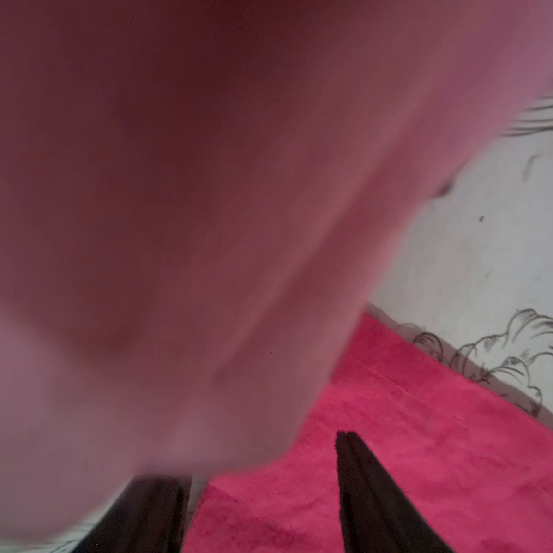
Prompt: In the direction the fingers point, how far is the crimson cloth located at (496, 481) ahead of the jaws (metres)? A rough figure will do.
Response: The forward distance from the fingertips along the gripper's axis to the crimson cloth is 0.02 m.

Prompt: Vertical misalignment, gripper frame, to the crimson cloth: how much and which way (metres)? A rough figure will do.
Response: In the gripper's frame, the crimson cloth's up/down displacement from the approach line is 0.05 m down.

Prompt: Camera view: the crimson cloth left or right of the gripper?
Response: For alignment with the crimson cloth, the direction of travel is right.

